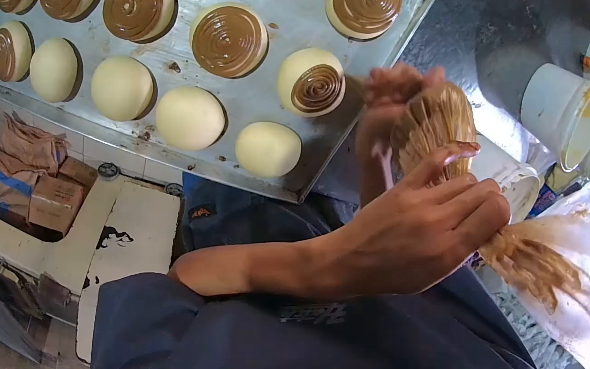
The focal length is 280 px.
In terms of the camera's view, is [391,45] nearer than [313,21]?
No

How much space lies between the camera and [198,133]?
366 mm

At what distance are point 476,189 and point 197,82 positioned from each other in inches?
14.12

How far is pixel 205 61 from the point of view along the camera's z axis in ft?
1.00

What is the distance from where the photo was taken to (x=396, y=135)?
0.22m

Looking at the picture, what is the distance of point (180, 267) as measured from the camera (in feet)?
0.99

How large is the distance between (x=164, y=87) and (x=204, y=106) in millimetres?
74

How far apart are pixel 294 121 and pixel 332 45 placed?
13.4cm

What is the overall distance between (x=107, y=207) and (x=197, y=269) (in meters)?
0.97

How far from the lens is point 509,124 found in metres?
0.51

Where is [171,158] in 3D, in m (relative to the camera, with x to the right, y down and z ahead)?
(-0.199, -0.039, 0.417)

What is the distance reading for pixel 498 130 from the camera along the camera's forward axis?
0.51 metres

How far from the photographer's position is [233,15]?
277 mm

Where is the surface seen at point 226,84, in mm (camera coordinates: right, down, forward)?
(-99, -140, 372)

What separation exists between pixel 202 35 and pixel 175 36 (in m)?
0.07

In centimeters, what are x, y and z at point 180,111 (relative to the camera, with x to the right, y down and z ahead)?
(-15.4, -9.4, 34.3)

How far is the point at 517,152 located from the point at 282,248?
69.2cm

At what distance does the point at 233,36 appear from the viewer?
0.942 feet

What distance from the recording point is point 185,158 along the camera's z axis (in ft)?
1.41
